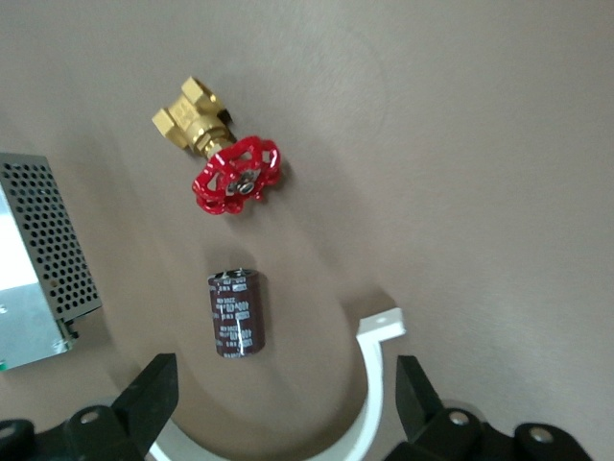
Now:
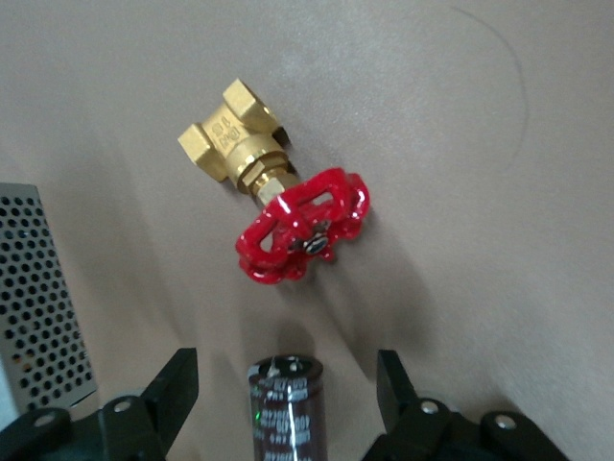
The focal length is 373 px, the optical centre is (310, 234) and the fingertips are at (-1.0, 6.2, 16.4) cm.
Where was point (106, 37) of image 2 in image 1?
[94, 43]
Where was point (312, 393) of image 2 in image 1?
[250, 287]
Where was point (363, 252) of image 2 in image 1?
[285, 195]
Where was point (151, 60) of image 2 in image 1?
[128, 61]
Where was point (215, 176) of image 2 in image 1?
[179, 145]
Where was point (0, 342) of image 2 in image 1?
[35, 265]
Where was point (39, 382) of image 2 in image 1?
[62, 294]
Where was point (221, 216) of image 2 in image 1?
[186, 174]
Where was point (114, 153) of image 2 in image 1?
[105, 130]
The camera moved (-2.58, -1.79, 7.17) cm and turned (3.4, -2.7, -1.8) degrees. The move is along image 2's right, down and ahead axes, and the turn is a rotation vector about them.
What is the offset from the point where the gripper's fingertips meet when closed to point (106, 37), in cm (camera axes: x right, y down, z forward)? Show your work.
Match in image 1: (94, 43)
Lens distortion: small
Without the rotation = (94, 43) rotated by (-3.4, 2.7, 1.8) degrees = (128, 68)
Parallax in y = 68 - 37 = 31 px
Pixels from centre = 68 - 234 = -166 px
Depth = (focal length * move down - pixels from centre * move ahead) / parallax = (373 * (-1.79) - (-166) * 7.17) / 31 = (-667.67 - (-1190.22)) / 31 = 522.55 / 31 = 16.9 cm
Right of the camera: about -9.4 cm
Down from the camera: about -9.1 cm
Offset = (right, down, depth) - fingertips = (-9.4, -9.1, 16.9) - (-1.0, 6.2, 16.4) = (-8.4, -15.3, 0.5) cm
Would closing now pinch that exact spot? no
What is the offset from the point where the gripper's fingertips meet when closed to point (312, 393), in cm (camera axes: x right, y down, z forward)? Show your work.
Match in image 1: (250, 287)
Lens distortion: small
Without the rotation = (250, 287) rotated by (-3.4, 2.7, 1.8) degrees = (265, 308)
Parallax in y = 308 - 393 = -85 px
Pixels from centre = 308 - 234 = 74 px
Depth = (focal length * move down - pixels from centre * move ahead) / parallax = (373 * (-1.79) - 74 * 7.17) / (-85) = (-667.67 - 530.58) / (-85) = -1198.25 / (-85) = 14.1 cm
Right of the camera = (x - centre x) * depth / focal length = (312 - 310) * 14.1 / 373 = 0.1 cm
Down from the camera = (y - centre y) * depth / focal length = (393 - 234) * 14.1 / 373 = 6.0 cm
Offset = (right, down, depth) - fingertips = (0.1, 6.0, 14.1) - (-1.0, 6.2, 16.4) = (1.1, -0.2, -2.3) cm
Would closing now pinch that exact spot? yes
